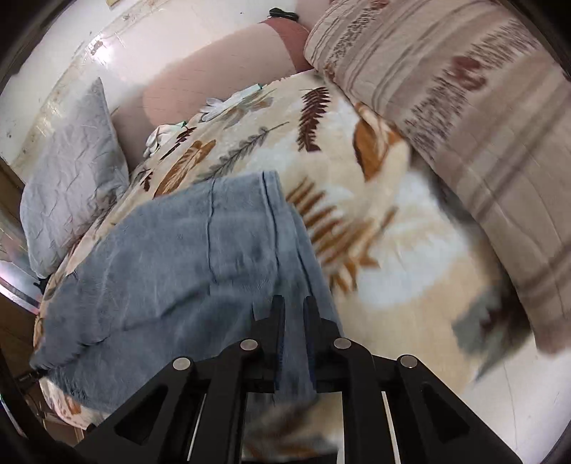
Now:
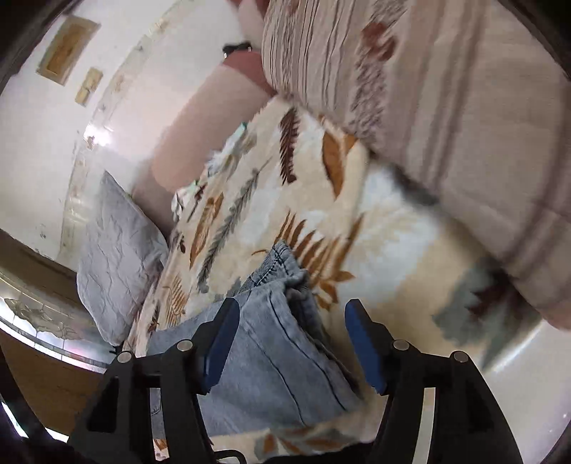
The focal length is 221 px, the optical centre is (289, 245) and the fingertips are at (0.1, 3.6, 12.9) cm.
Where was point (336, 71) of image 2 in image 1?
[407, 73]
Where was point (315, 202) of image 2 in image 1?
[340, 179]
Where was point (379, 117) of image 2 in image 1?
[446, 130]
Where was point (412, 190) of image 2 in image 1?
[447, 203]
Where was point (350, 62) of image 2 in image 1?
[429, 72]
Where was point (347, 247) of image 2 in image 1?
[378, 234]
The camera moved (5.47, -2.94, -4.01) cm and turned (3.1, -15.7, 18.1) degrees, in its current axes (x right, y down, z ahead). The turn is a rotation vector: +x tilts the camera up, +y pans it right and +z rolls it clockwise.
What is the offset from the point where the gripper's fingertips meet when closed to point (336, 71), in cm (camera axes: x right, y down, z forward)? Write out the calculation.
Same point in image 1: (407, 73)
Lens distortion: too large to triangulate
Depth by eye: about 18.3 cm
Right of the camera: about 5.2 cm
Down from the camera: about -19.2 cm
Offset = (right, down, depth) - fingertips = (5.2, -19.2, 18.3) - (0.1, 3.6, 12.9) = (5.1, -22.8, 5.4) cm
Between the fingers? no
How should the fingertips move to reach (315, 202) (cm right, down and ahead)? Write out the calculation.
Same point in image 1: (340, 179)
Lens distortion: small
Without the rotation = (340, 179) rotated by (-3.1, 15.7, -18.1) degrees = (383, 163)
Disparity in x = 383 - 315 = 68 px
Pixels from centre = 383 - 289 = 94 px
Depth = (focal length * move right - pixels from centre * move ahead) / disparity = (221 * 5.47 - 94 * (-4.01)) / 68 = (1208.87 - (-376.94)) / 68 = 1585.81 / 68 = 23.3 cm
Right of the camera: about 2.9 cm
Down from the camera: about -4.6 cm
Offset = (right, down, depth) - fingertips = (2.9, -4.6, 23.3) - (0.1, 3.6, 12.9) = (2.8, -8.2, 10.4) cm
Between the fingers? no
